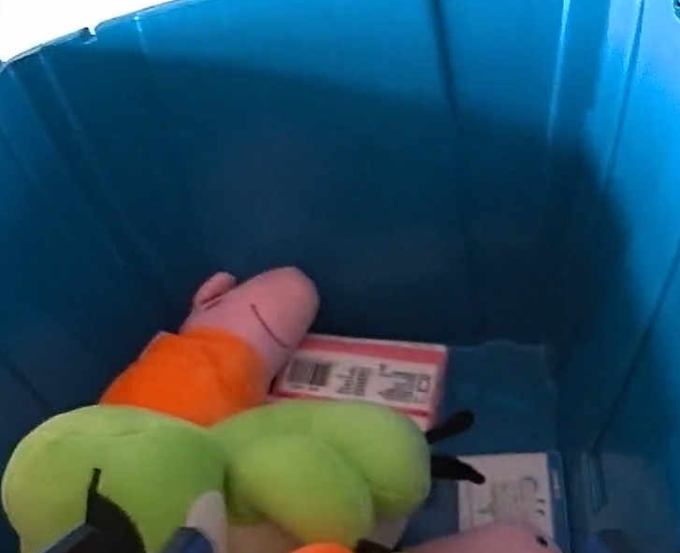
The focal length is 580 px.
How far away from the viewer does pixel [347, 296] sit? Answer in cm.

42.3

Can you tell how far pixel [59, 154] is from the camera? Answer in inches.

14.0

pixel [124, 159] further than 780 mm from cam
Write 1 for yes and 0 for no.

0

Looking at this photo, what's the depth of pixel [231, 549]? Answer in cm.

20.9

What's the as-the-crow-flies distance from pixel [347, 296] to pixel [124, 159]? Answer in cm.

18.7

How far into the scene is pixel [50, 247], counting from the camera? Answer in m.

0.347

